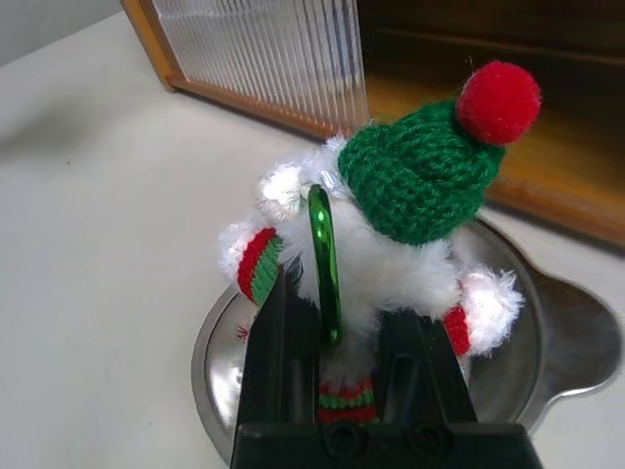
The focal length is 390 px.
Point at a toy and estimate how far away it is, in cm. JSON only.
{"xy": [402, 183], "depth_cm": 7.3}
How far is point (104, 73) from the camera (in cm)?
51.3
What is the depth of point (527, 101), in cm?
7.2
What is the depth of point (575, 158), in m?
0.222
